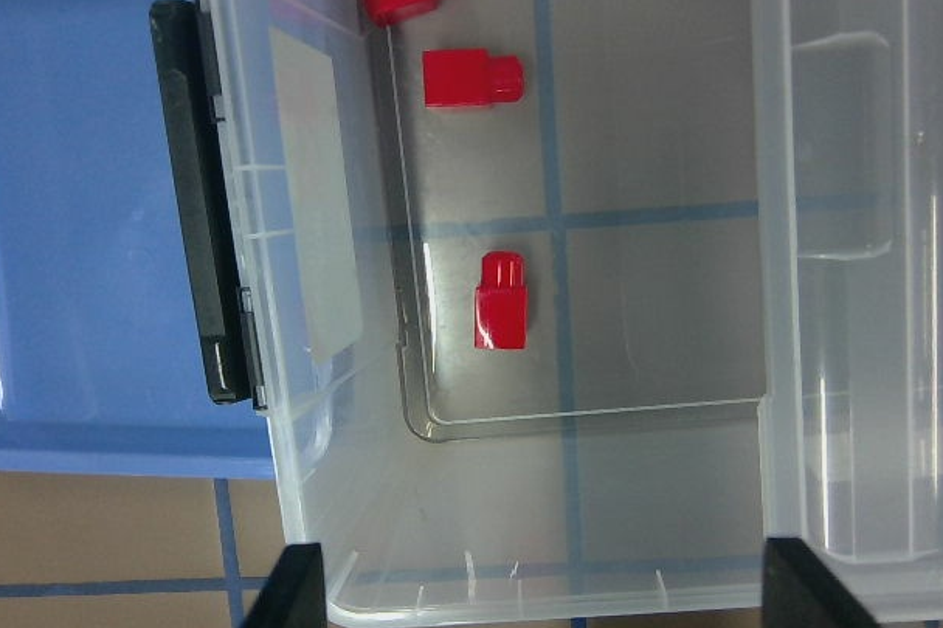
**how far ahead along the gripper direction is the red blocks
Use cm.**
Ignoring sideways offset, the red blocks are ahead of the fingertips along the gripper's pointing direction by 27.5cm.

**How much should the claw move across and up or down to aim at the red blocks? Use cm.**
Relative to where the gripper currently aims, the red blocks lie 0.3cm left and 2.5cm up.

